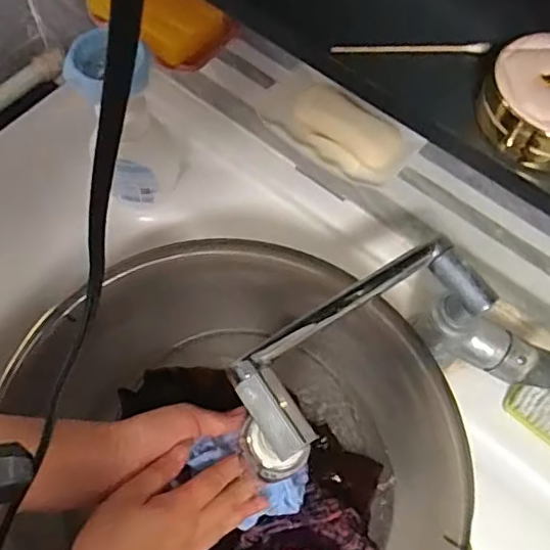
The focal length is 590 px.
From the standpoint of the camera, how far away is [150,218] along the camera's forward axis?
2.101ft

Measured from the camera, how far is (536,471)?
59.1 cm

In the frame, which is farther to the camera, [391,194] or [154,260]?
[391,194]

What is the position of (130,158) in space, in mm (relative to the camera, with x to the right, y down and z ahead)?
(-136, -109, 556)

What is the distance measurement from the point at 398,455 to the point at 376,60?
1.211ft

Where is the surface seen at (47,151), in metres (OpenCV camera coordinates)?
(-0.247, -0.134, 0.639)

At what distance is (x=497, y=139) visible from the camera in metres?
0.316

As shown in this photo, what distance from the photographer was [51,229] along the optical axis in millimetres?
617

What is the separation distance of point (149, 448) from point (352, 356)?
8.78 inches

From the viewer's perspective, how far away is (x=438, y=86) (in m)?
0.350

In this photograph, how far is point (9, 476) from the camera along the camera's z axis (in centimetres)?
32.6

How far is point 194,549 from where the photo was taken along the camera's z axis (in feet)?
1.401

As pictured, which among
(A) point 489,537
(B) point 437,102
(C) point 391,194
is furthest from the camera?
(A) point 489,537

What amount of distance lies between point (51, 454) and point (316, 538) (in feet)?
0.779

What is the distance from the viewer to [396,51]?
13.59 inches

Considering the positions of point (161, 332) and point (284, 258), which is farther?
point (161, 332)

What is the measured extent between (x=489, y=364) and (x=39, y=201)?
0.476 meters

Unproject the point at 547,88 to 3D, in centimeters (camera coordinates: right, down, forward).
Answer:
(13.8, -9.4, 29.8)

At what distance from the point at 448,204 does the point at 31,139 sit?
44.6 centimetres

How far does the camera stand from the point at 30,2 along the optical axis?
0.811m

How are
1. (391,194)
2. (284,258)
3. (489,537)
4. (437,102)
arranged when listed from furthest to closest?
(489,537) → (391,194) → (284,258) → (437,102)

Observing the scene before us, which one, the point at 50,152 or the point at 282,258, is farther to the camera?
the point at 50,152

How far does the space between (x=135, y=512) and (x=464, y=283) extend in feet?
0.908
